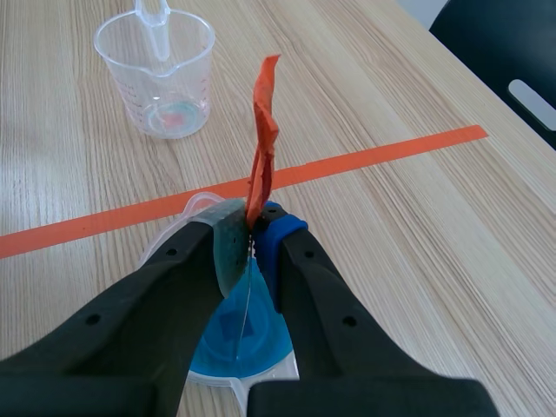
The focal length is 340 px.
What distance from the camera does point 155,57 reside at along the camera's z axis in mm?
318

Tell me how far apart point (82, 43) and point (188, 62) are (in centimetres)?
23.8

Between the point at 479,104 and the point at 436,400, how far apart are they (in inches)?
17.79

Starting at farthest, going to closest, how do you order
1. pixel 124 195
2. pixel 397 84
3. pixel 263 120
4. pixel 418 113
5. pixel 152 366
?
pixel 397 84 → pixel 418 113 → pixel 124 195 → pixel 263 120 → pixel 152 366

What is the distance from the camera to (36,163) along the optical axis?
299 mm

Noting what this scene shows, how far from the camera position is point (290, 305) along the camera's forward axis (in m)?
0.094

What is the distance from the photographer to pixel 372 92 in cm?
40.2

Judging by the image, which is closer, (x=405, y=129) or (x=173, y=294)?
(x=173, y=294)

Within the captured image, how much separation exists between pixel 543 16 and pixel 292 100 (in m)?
0.433

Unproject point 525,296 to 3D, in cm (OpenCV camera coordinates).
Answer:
(19.7, 7.4, 27.4)

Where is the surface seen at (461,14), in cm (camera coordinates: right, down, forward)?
(30.2, -32.7, 56.9)

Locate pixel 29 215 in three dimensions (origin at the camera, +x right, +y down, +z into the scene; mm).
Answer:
(-205, 7, 270)

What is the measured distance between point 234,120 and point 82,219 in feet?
0.557

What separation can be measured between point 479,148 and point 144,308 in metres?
0.391

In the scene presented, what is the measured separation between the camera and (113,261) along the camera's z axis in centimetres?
25.6

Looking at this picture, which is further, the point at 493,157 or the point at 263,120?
the point at 493,157

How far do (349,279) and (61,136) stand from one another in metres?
0.294

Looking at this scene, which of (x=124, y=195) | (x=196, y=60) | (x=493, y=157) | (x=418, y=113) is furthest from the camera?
(x=418, y=113)

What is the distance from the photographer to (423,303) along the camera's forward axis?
0.262m

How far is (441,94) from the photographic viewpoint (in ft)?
1.358

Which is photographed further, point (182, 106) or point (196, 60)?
point (182, 106)

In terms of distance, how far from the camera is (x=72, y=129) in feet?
1.063

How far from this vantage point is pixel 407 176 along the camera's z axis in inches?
13.13
